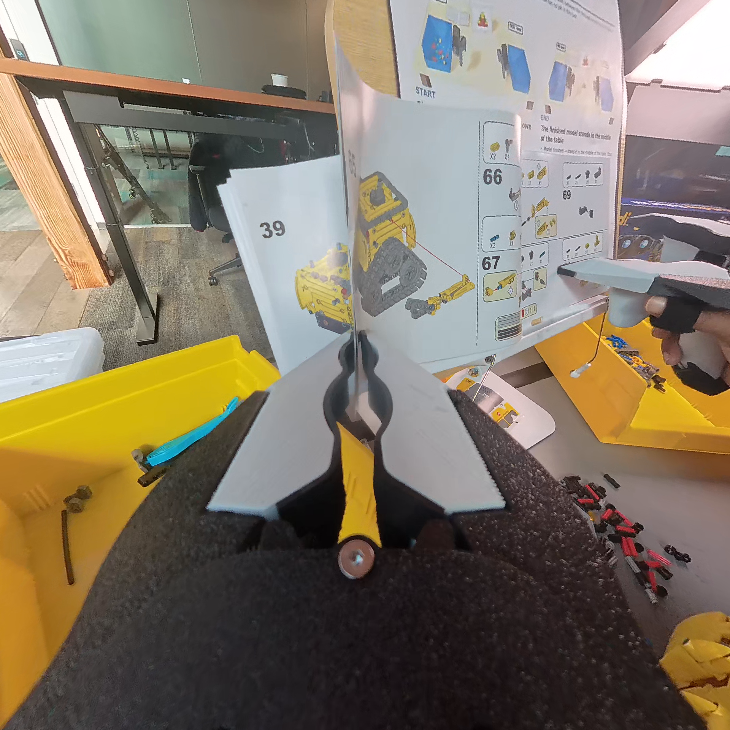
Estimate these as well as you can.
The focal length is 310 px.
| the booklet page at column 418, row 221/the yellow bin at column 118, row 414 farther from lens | the yellow bin |
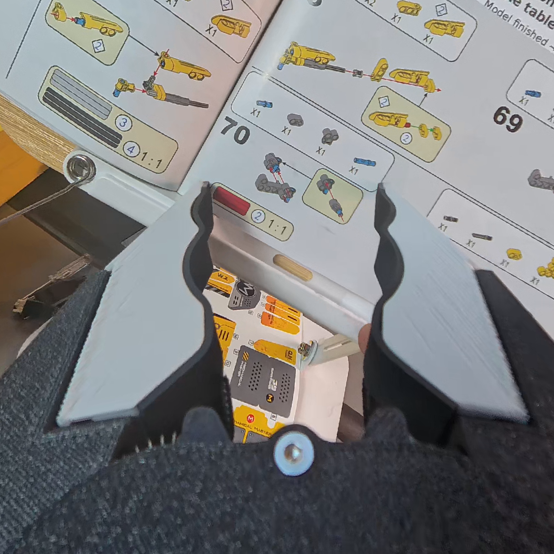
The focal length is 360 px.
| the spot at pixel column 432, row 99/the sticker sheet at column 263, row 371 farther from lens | the sticker sheet at column 263, row 371 |
